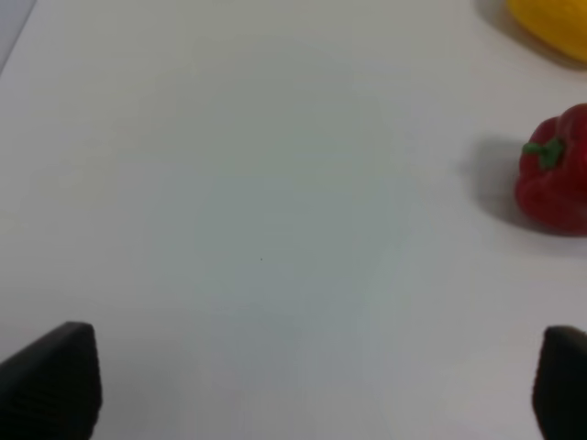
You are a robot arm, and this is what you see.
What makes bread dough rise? Yeast, which releases gas.
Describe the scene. A red pepper with a green stem sits at the right edge of a plain, pale surface. Part of a yellow object shows in the top right corner, and two dark gripper fingers poke in at the bottom corners. The rest of the surface is mostly empty.
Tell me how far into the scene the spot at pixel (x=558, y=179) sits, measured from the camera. 35.0 centimetres
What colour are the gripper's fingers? The gripper's fingers are black.
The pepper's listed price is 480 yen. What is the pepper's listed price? The pepper's listed price is 480 yen.
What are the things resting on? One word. Table
